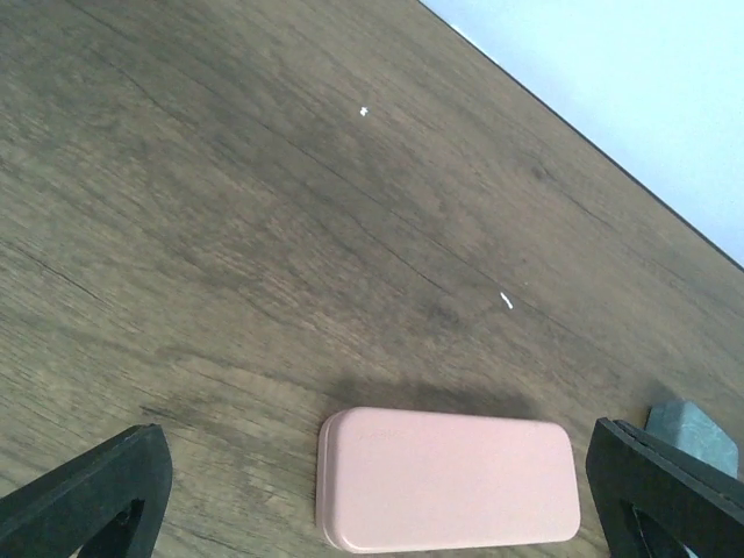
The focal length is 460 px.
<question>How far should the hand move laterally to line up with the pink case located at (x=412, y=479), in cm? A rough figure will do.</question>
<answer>right 2</answer>
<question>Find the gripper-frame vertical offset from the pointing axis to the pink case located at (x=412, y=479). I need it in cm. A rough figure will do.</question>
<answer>down 12</answer>
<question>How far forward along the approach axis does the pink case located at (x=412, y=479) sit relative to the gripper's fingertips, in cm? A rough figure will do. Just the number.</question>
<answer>10</answer>
